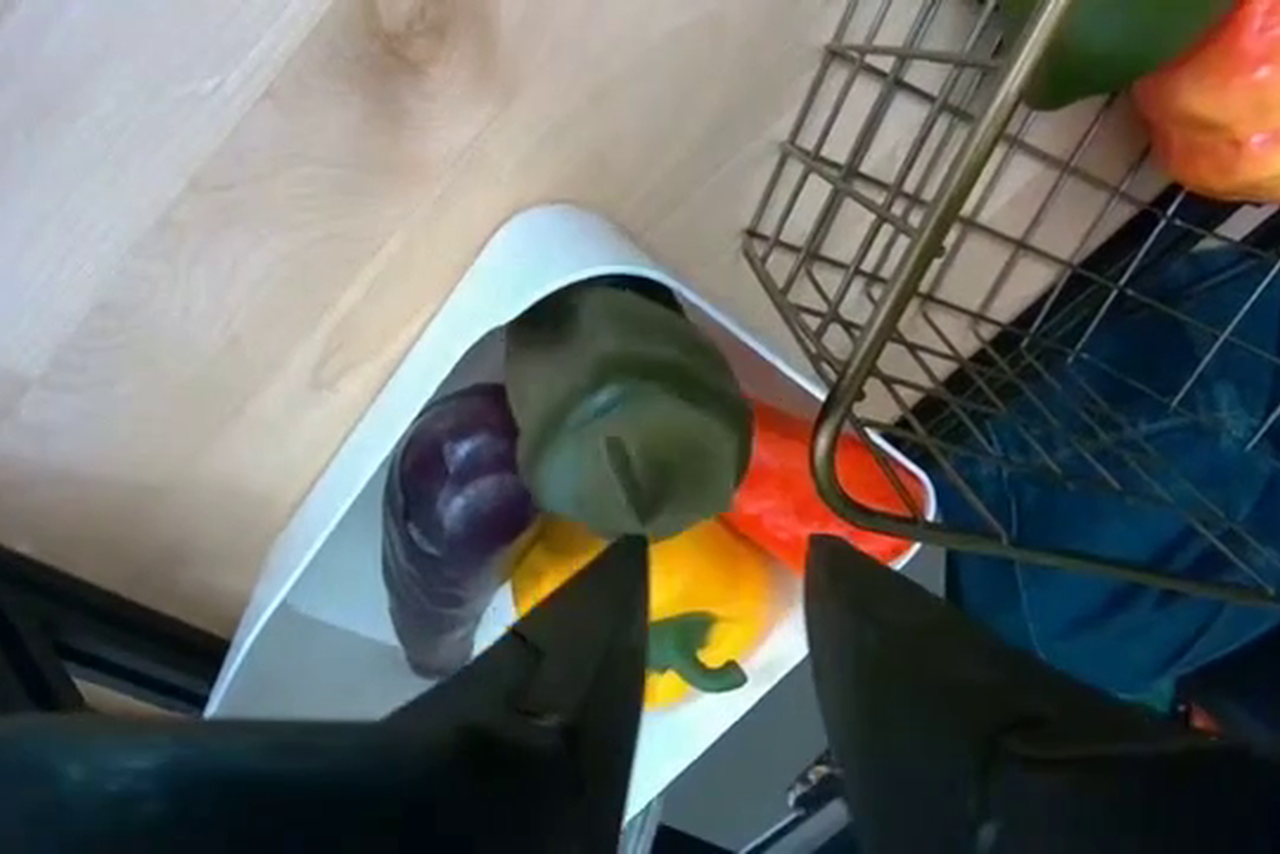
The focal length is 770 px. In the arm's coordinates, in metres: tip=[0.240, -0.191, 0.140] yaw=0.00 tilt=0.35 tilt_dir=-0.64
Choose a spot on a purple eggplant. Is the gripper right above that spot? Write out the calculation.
Purple eggplant: at (449, 513)
Spot straight below the gripper: (635, 443)
Offset right in the picture ≈ -0.035 m
Offset up in the picture ≈ -0.041 m
Picture right, in the arm's axes = (cos(yaw), sin(yaw)) = (cos(0.00), sin(0.00)) = (1.000, 0.000)
Picture up, in the arm's axes = (-sin(yaw), cos(yaw)) = (0.000, 1.000)
Move = offset right × picture right + offset up × picture up = -0.035 × (1.000, 0.000) + (-0.041) × (0.000, 1.000) = (-0.035, -0.041) m
Goal = tip + move = (0.240, -0.191) + (-0.035, -0.041) = (0.205, -0.232) m
Distance to move = √((-0.035)² + (-0.041)²) = 0.054 m
Lined up (within 0.02 m)? 0.054 ≥ 0.02, so no
